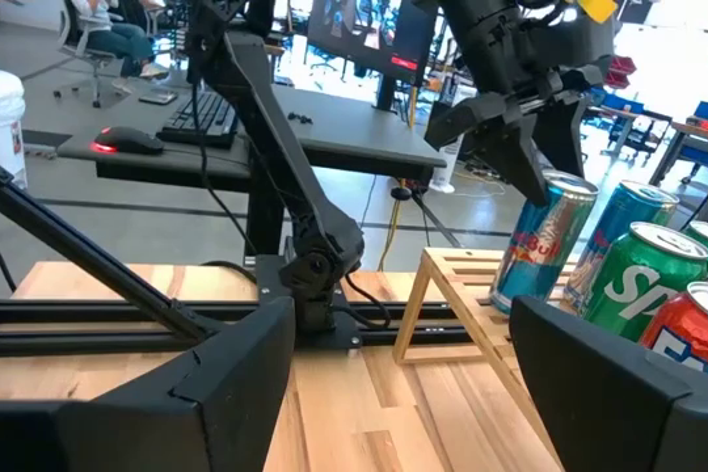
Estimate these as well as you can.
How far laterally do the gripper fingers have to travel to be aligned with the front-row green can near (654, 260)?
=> 0.192 meters right
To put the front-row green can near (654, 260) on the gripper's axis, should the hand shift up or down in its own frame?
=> down
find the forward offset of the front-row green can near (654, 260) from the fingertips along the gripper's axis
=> 0.177 meters
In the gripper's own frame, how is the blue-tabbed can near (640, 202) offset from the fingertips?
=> 0.237 meters right; 0.048 meters down; 0.274 meters forward
